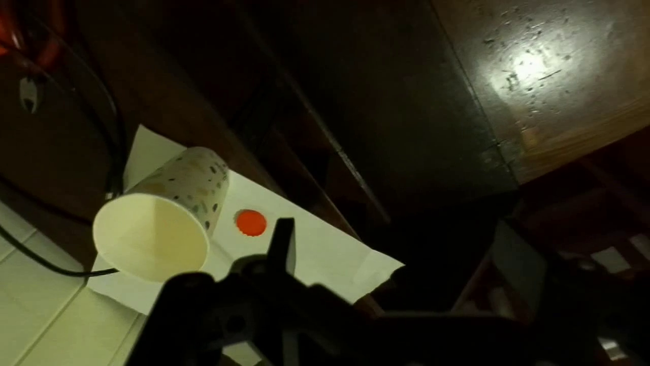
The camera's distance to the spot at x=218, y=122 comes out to thirty-four centimetres.
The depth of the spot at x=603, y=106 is fifty-seven centimetres.
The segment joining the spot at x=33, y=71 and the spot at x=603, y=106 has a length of seventy-two centimetres.
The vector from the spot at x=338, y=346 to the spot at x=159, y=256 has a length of twenty-four centimetres.
